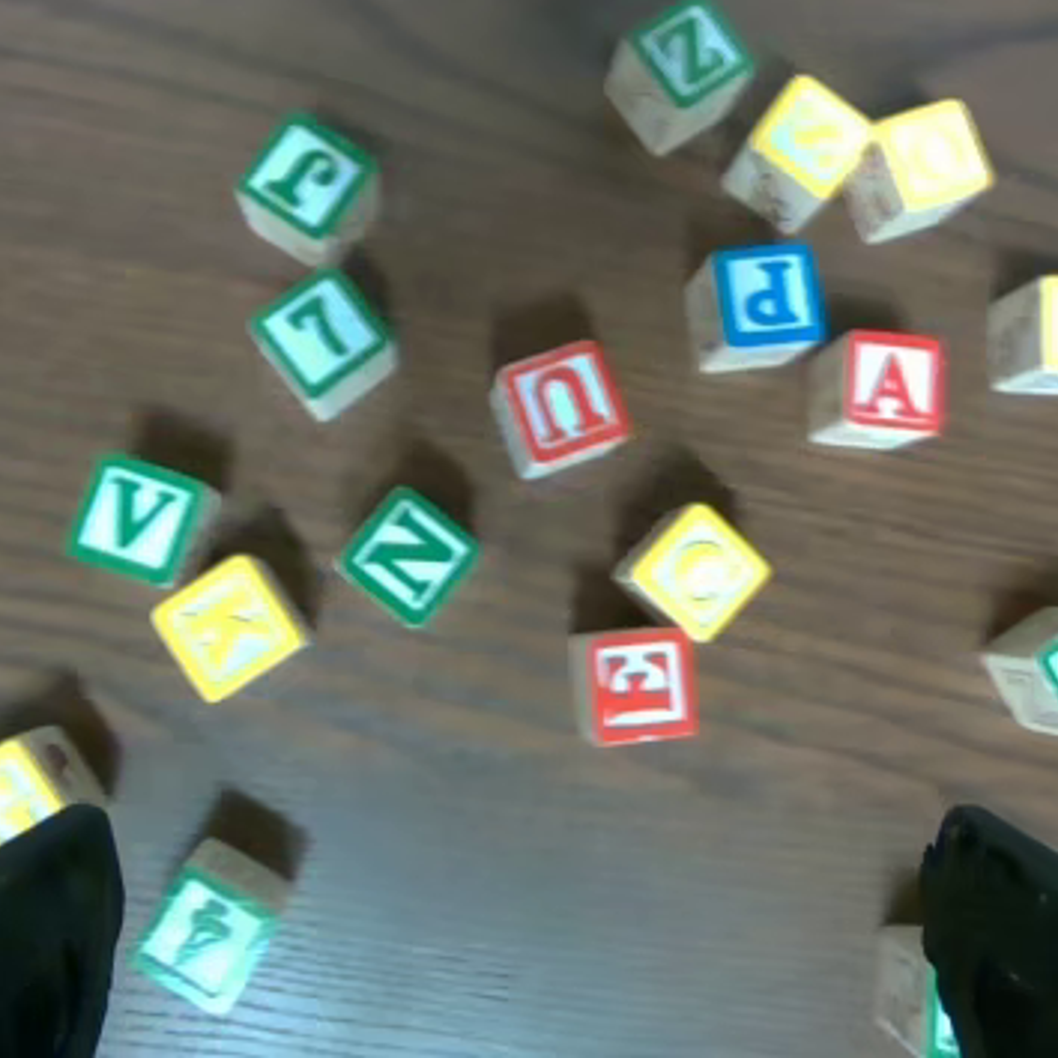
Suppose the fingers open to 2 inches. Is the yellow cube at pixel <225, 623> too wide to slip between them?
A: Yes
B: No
B
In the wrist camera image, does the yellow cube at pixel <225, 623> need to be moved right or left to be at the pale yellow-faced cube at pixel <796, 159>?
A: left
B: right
B
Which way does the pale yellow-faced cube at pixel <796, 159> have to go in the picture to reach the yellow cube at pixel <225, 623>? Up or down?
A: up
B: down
B
